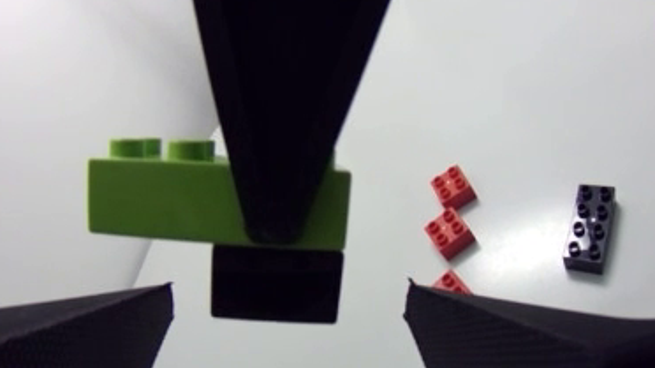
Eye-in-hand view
At what distance from the camera does point (x=555, y=282) appear? A rough figure will do.
25 cm
At what distance from the camera does point (x=534, y=124) appear? A rough figure will do.
35 cm
At what distance from the camera does point (x=629, y=231) appear? A rough figure will do.
23 cm
At what distance from the camera does point (x=567, y=187) appear? A rough figure will do.
29 cm
At what distance from the camera does point (x=478, y=210) appear? A rough figure will do.
34 cm
At what distance from the camera does point (x=326, y=23) appear? A rough figure will do.
7 cm
How far is point (x=534, y=124) located from point (x=567, y=187)? A rough figure will do.
8 cm
Has point (x=23, y=139) got more than 100 cm of space between it and the camera?
no
